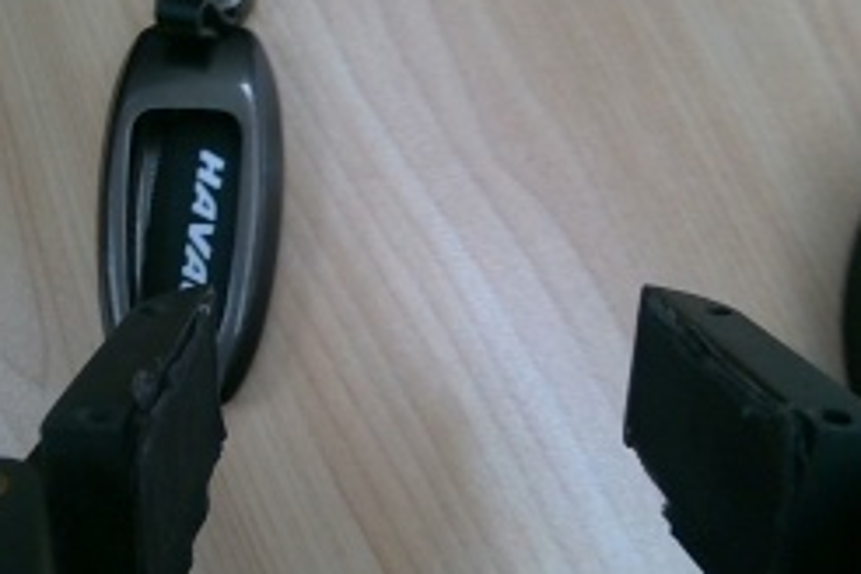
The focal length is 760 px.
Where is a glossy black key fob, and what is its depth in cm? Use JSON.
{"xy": [194, 148], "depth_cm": 17.2}
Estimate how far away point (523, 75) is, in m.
0.190
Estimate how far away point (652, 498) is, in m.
0.172
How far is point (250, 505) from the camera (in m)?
0.173
